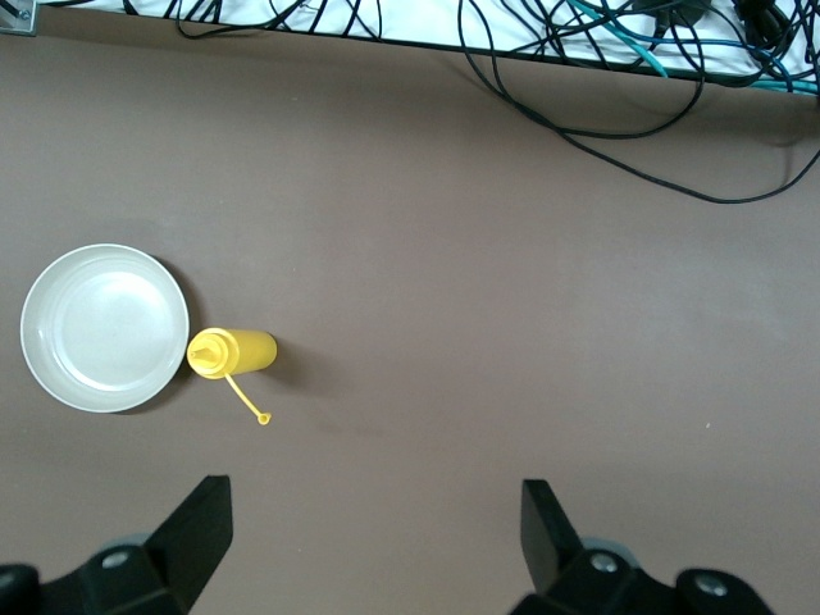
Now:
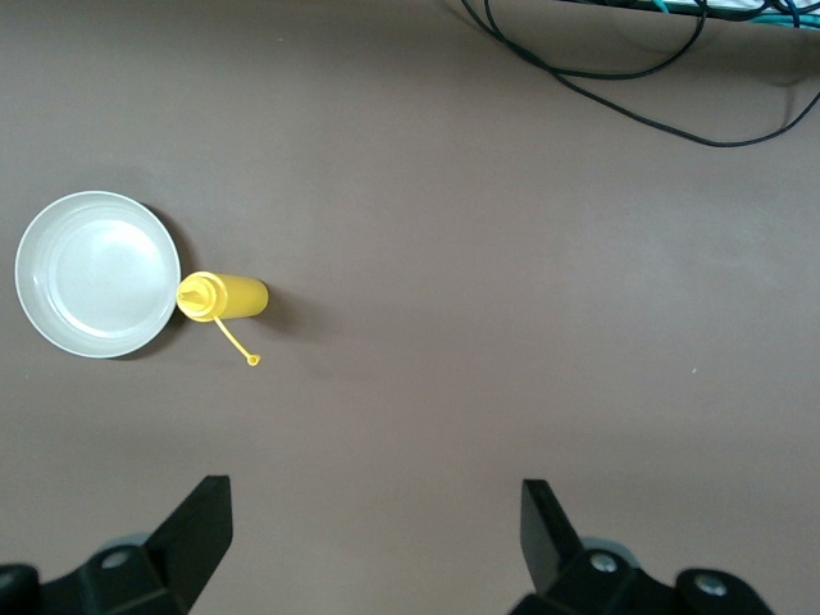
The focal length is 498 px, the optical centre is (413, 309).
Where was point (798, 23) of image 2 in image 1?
[792, 89]
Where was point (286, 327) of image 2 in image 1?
[294, 381]
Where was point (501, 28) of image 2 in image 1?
[509, 90]
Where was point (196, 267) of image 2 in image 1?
[205, 319]
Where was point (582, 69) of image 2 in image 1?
[587, 129]
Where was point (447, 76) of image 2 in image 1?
[457, 134]
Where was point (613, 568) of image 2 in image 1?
on the gripper
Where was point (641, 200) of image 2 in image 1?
[648, 255]
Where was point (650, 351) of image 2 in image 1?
[662, 406]
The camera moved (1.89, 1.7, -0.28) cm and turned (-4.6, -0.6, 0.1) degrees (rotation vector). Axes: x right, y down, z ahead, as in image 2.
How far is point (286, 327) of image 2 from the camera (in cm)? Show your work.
In image 1: (294, 381)
Lens distortion: small
Without the rotation = (294, 381) rotated by (4.6, 0.6, -0.1) degrees = (301, 341)
Disparity in x = 301 − 286 = 15 px
Pixels from centre = 301 − 413 = -112 px
Depth = (focal length × move right − pixels from centre × move ahead) / disparity = (498 × 1.89 − (-112) × (-0.28)) / 15 = (941.22 − 31.36) / 15 = 909.86 / 15 = 60.7 cm
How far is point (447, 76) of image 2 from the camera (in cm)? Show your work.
In image 1: (457, 134)
Lens distortion: small
Without the rotation = (457, 134) rotated by (4.6, 0.6, -0.1) degrees = (463, 87)
Disparity in x = 463 − 447 = 16 px
Pixels from centre = 463 − 413 = 50 px
Depth = (focal length × move right − pixels from centre × move ahead) / disparity = (498 × 1.89 − 50 × (-0.28)) / 16 = (941.22 − (-14)) / 16 = 955.22 / 16 = 59.7 cm
